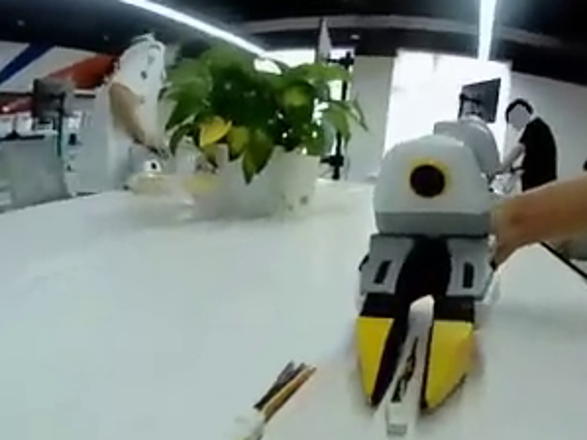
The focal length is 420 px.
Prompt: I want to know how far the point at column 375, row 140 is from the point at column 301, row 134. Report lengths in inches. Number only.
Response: 201.5

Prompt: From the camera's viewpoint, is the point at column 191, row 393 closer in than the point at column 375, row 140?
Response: yes

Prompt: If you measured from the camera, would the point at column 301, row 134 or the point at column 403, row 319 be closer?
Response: point at column 403, row 319

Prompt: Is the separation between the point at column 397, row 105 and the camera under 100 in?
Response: no

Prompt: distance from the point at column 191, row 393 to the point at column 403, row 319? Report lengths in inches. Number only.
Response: 4.9

